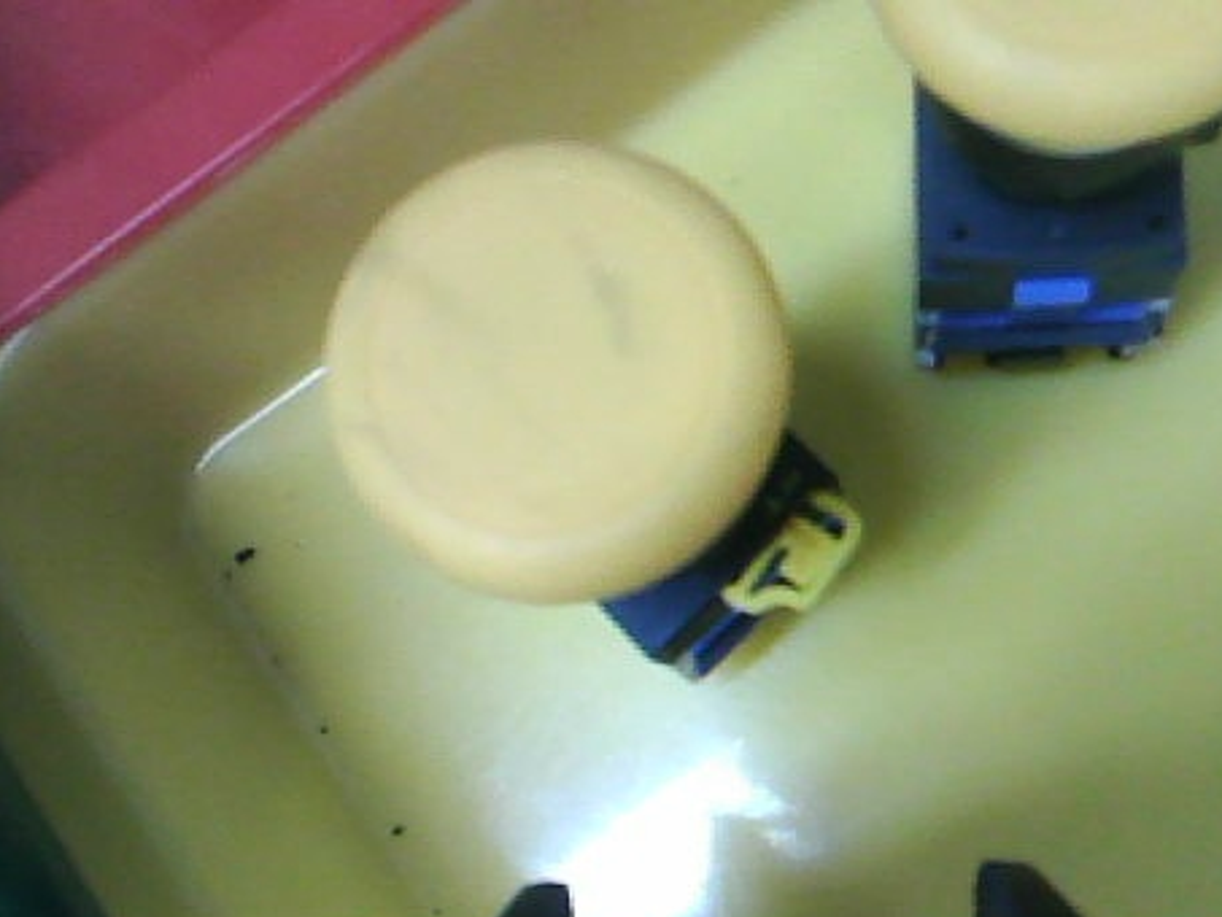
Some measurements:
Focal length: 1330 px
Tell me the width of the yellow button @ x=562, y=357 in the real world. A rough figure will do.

38 mm

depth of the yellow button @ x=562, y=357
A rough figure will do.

107 mm

